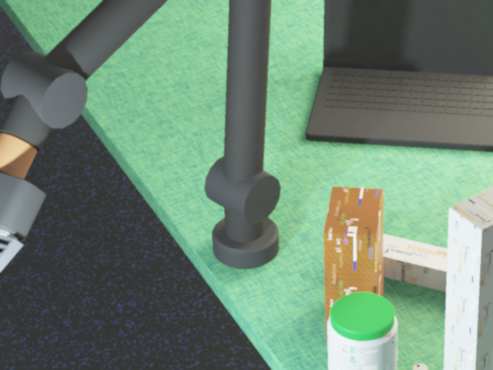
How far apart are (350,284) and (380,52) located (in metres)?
0.661

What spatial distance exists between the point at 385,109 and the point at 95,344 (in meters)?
0.918

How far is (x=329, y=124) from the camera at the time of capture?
2461 millimetres

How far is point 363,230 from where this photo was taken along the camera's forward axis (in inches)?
77.52

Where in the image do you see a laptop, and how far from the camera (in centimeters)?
(406, 74), 256.7 centimeters

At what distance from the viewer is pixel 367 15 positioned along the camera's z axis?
2.554 metres

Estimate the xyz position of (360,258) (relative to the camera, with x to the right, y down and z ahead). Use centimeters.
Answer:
(14.2, 9.2, 198.5)

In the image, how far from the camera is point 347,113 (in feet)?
8.148

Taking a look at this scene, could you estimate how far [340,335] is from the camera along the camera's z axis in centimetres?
193.0

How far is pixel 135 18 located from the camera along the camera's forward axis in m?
1.901

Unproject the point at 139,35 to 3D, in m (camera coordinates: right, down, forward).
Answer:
(-0.185, -0.258, 2.736)

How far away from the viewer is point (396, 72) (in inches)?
101.41

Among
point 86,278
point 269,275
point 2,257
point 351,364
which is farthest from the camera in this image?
point 86,278

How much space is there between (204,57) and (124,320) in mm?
720

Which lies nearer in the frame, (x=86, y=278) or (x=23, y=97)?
(x=23, y=97)

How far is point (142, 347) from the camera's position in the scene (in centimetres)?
310.1

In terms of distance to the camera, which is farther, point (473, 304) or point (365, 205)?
point (365, 205)
